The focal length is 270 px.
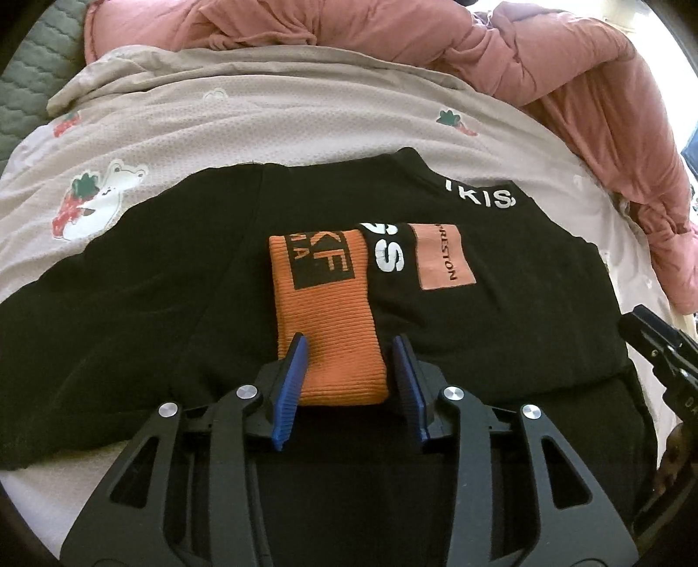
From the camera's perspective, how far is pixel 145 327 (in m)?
0.090

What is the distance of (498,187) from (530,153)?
21.3cm

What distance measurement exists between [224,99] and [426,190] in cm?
24.9

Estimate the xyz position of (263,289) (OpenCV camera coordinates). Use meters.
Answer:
(-0.041, 0.005, 0.124)

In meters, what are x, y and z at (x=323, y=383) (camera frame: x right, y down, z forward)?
(-0.010, 0.042, 0.101)

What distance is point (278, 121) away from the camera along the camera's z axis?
0.208 m

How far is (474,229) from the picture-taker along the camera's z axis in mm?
186

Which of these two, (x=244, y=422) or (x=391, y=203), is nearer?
(x=244, y=422)

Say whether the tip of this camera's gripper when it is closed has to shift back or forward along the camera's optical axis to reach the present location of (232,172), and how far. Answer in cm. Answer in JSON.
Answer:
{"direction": "forward", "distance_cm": 2.4}

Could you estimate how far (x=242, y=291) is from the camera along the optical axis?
119 millimetres

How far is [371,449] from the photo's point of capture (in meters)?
0.095

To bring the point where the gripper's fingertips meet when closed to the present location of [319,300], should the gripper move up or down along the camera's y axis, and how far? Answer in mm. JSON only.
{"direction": "up", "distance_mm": 25}

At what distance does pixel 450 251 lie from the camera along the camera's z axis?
16.6 centimetres

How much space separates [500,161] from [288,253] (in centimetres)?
28.2

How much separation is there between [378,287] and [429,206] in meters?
0.088

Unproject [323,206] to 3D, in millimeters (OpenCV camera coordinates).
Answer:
(-15, -44, 159)

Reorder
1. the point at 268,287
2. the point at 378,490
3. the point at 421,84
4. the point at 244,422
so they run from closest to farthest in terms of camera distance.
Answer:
the point at 244,422, the point at 378,490, the point at 268,287, the point at 421,84

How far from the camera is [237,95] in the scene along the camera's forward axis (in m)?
0.246

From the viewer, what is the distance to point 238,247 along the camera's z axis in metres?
0.129

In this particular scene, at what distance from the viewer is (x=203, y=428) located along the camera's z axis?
62mm

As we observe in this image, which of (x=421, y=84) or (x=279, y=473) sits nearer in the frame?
(x=279, y=473)

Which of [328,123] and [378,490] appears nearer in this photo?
[378,490]

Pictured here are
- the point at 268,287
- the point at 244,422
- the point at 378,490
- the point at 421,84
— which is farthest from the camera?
the point at 421,84

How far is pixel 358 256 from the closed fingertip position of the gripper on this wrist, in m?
0.047

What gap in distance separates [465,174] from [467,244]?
102 mm

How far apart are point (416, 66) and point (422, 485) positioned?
50.5 centimetres

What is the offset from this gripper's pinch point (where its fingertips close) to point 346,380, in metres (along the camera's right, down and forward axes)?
(-0.001, 0.006, -0.029)
